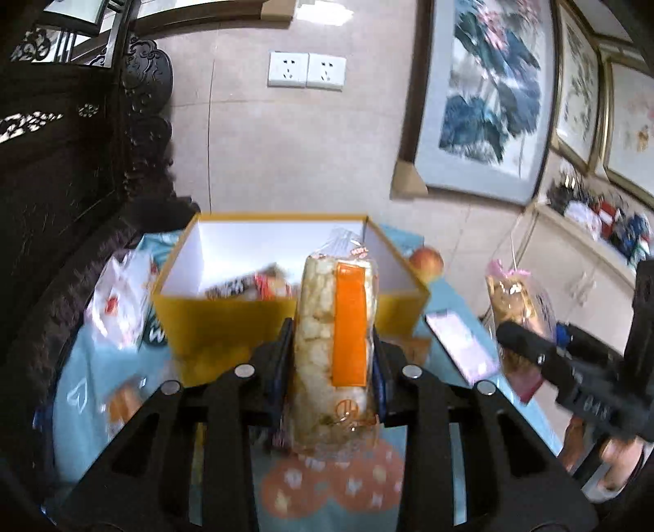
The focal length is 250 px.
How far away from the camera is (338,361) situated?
8.4cm

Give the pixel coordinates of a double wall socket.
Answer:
[307, 71]

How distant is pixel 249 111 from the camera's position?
475 millimetres

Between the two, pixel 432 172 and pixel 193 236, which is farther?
pixel 432 172

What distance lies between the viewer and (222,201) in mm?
576

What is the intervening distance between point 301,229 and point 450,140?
1.596ft

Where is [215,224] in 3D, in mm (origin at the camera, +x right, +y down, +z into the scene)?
(-198, -66, 418)

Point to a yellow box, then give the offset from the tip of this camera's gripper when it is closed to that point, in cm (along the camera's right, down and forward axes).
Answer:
(229,323), offset (-10.3, 3.2, 11.9)

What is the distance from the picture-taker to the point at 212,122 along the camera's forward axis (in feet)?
1.528

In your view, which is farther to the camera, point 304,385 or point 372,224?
point 372,224

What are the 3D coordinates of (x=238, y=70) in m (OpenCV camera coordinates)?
(-0.193, -0.421, 0.412)

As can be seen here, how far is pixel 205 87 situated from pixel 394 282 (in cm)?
56.2

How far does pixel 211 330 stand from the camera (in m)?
0.251

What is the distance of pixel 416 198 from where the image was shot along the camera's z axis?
2.258 feet

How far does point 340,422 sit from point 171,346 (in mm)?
274

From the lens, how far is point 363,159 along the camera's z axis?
595mm

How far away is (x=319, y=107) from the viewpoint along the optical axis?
50.2cm

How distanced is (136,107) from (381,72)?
558 millimetres

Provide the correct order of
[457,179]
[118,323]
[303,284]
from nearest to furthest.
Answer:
[303,284] → [118,323] → [457,179]
